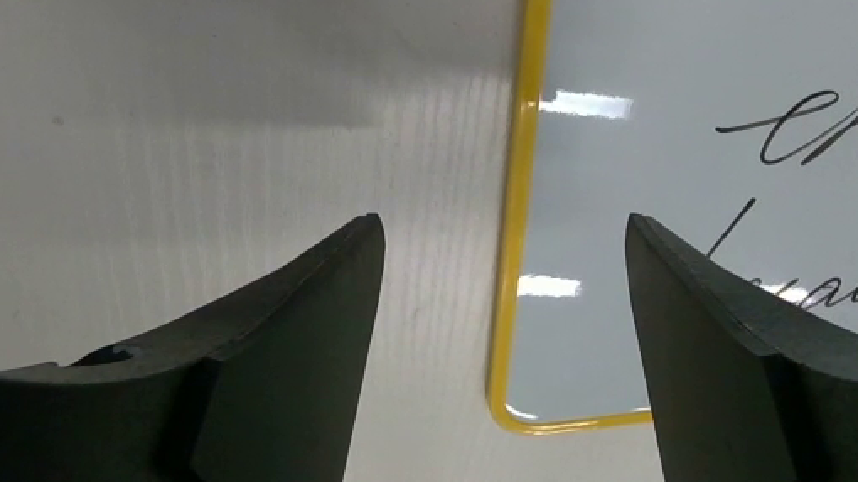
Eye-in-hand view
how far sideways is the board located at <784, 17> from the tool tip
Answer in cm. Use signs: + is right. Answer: 7.7
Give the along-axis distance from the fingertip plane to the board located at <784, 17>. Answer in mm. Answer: 61
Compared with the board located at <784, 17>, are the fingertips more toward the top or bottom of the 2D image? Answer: bottom
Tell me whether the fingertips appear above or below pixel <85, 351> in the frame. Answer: above
